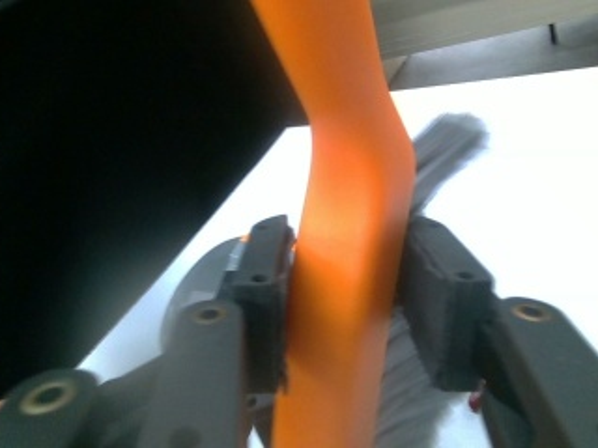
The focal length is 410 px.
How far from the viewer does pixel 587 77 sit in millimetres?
373

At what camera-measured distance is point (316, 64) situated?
77mm

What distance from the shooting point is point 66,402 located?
2.22 inches

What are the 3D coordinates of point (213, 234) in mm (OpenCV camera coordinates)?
(-94, 11, 455)

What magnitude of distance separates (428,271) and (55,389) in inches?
2.57

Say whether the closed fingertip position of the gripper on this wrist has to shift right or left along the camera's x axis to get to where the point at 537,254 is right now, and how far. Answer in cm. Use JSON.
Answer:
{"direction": "right", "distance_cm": 14.1}

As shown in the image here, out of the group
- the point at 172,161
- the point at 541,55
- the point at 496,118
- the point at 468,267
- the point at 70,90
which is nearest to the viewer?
the point at 468,267

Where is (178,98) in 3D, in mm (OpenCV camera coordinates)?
(-286, -301, 970)

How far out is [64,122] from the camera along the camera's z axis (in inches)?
33.02

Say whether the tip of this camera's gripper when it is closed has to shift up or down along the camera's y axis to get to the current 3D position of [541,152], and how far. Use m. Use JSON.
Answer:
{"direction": "up", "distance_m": 0.063}

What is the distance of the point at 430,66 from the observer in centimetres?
186.2

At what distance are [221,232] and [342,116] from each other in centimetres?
38.2

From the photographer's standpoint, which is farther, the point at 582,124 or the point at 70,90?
the point at 70,90

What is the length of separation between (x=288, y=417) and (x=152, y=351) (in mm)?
303

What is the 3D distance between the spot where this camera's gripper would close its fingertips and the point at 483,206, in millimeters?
230

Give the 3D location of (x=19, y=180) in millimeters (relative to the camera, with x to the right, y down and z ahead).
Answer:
(-552, -87, 809)

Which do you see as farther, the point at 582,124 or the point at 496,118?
the point at 496,118

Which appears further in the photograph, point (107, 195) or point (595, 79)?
point (107, 195)

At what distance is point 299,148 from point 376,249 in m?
0.423

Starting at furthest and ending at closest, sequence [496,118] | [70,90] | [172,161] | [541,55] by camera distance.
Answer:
1. [541,55]
2. [172,161]
3. [70,90]
4. [496,118]

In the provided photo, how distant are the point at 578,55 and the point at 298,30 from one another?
5.737ft

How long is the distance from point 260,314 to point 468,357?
1.53 inches

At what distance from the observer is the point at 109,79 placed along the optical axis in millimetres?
884

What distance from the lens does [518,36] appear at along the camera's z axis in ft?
5.504

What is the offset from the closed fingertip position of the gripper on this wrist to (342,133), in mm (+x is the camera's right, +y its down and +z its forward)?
(-2, -25, -30)

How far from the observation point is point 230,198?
49.1cm

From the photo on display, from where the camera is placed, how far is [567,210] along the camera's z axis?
0.874 ft
